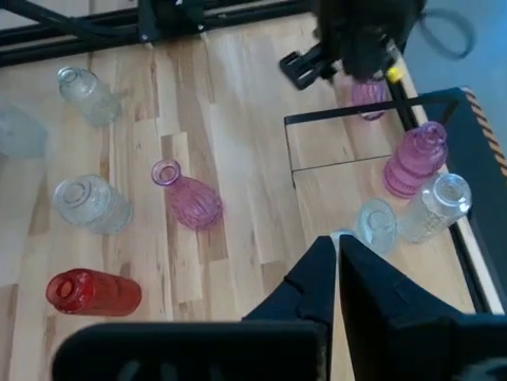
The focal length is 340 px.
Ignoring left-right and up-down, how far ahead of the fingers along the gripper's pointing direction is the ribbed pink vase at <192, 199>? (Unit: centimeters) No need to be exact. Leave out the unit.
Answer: 33
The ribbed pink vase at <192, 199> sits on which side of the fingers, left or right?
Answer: left
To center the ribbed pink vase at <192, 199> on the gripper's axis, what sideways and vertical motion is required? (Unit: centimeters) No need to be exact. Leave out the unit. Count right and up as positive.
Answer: -16, -12
